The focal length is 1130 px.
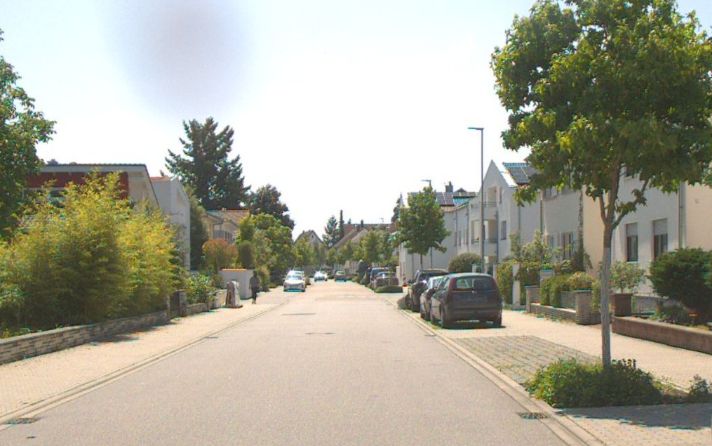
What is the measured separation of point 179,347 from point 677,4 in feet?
47.9

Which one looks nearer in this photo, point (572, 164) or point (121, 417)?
point (121, 417)

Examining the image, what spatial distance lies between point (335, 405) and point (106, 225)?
54.9 feet

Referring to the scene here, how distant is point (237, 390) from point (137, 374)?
12.9ft

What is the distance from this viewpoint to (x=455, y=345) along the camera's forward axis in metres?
23.9

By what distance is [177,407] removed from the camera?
1307 cm

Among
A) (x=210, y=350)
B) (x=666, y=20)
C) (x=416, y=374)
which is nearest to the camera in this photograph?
(x=666, y=20)

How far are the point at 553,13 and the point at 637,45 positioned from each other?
4.86 feet

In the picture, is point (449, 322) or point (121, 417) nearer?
point (121, 417)

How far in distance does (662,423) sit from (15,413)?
723 cm

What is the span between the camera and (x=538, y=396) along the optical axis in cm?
1374

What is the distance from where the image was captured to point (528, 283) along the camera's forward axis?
41253 millimetres

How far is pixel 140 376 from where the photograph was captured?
57.9 feet

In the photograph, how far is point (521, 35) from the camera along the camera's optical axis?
14652 millimetres

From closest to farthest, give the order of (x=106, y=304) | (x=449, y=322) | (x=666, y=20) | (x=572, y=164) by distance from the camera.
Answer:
(x=666, y=20), (x=572, y=164), (x=106, y=304), (x=449, y=322)

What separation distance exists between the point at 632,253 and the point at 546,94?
26.3 meters

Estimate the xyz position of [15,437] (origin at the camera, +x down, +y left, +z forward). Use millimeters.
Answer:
(2006, 3328, 11121)

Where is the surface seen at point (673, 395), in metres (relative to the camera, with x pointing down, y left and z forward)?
(1.97, -3.81, 13.42)

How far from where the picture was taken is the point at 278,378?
16279 millimetres

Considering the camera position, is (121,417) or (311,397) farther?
(311,397)

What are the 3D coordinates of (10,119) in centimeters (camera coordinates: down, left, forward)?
(-287, 1010, 3358)

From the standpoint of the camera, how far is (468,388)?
1480cm

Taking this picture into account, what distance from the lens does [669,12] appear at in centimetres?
1317
